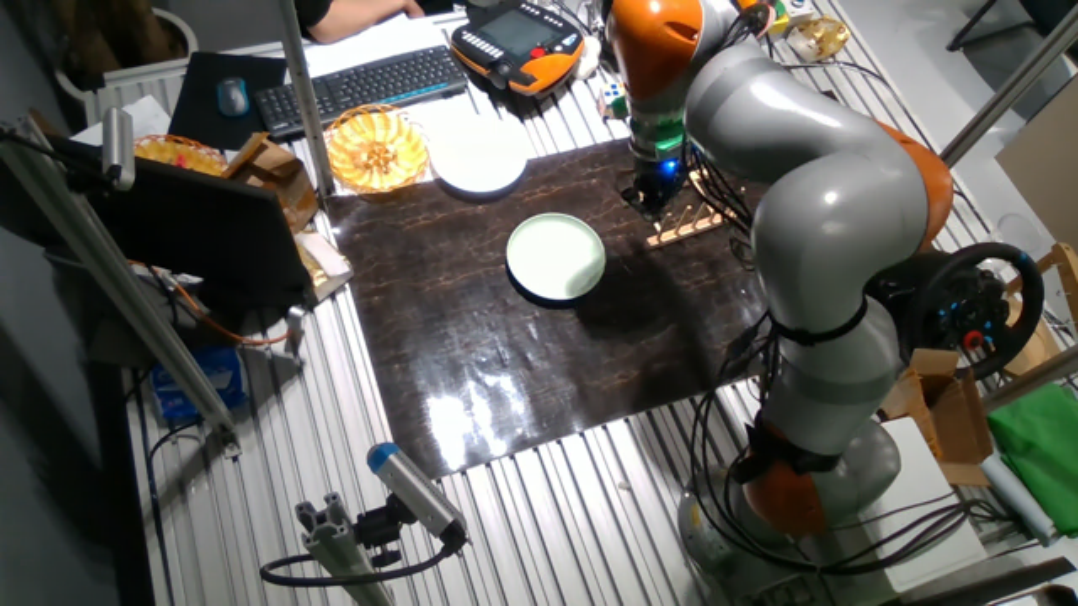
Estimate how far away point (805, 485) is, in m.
0.923
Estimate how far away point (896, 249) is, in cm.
76.7
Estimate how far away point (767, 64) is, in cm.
89.0
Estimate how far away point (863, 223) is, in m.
0.743
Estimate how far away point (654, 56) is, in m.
1.004
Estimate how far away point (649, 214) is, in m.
1.315
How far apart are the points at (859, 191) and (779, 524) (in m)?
0.438
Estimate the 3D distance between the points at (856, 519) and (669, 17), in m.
0.676
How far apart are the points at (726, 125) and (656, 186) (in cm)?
37.3
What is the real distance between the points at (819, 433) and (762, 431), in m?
0.078
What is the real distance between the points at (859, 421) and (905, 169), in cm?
29.9
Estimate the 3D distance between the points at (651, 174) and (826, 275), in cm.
49.5
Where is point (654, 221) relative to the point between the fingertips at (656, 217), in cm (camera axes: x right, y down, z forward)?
-0.5, 0.8, -1.6
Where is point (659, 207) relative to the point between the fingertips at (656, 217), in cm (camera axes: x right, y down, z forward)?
0.2, -1.5, -2.2
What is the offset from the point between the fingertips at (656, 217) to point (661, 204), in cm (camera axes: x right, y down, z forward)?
0.4, -2.0, -3.2
